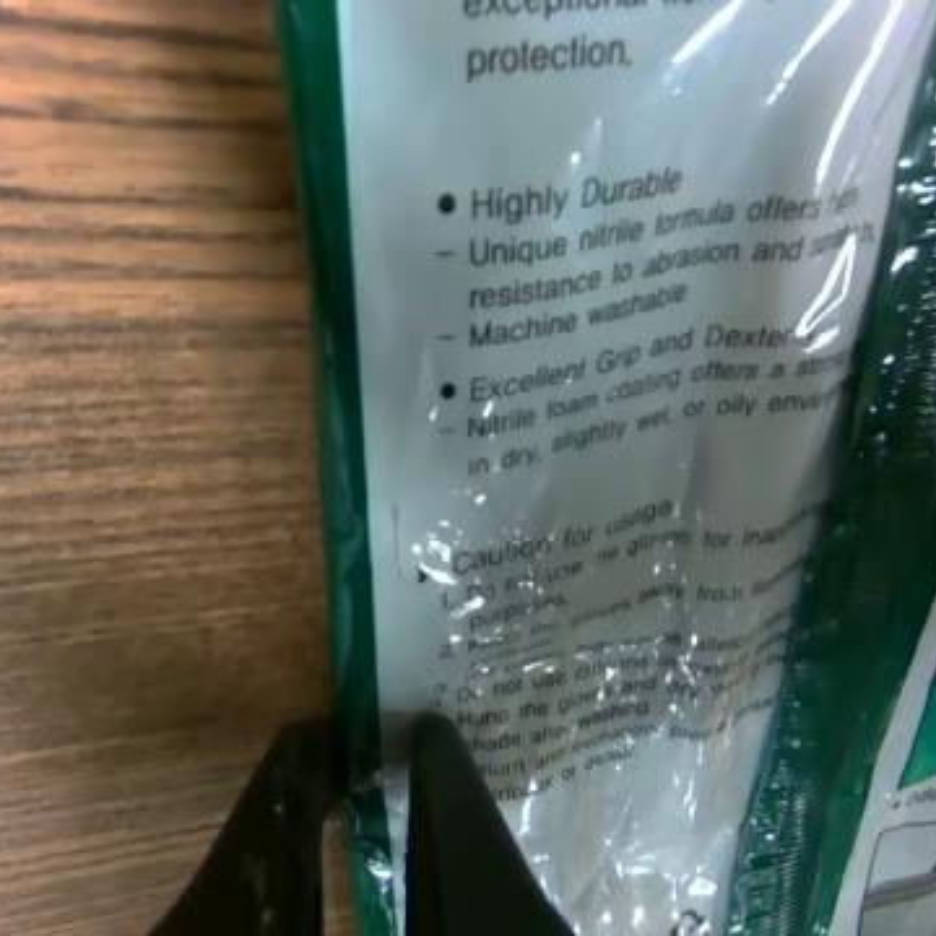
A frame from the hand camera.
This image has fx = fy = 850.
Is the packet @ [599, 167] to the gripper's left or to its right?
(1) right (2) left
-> (1) right
